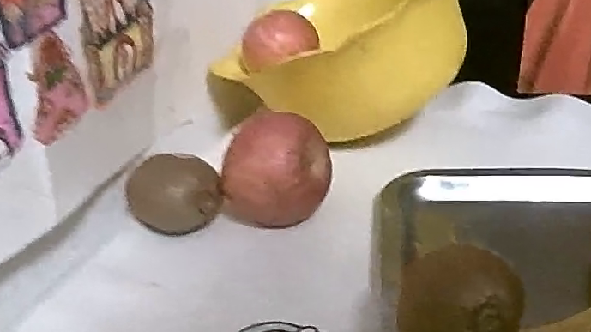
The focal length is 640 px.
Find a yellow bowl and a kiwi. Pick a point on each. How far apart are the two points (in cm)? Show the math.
Yellow bowl: at (369, 51), depth ≈ 42.4 cm
Kiwi: at (173, 193), depth ≈ 37.3 cm
Difference across the image ≈ 15.2 cm
Depth difference = 42.4 - 37.3 = 5.1 cm
Distance = sqrt(difference across the image^2 + depth difference^2) = sqrt(15.2^2 + 5.1^2) = 16.0 cm
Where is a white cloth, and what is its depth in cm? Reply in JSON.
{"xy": [214, 292], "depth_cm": 33.8}
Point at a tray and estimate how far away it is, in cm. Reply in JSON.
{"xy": [506, 186], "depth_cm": 43.8}
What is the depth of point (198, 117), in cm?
50.2
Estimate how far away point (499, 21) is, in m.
0.867
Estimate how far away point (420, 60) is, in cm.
45.3
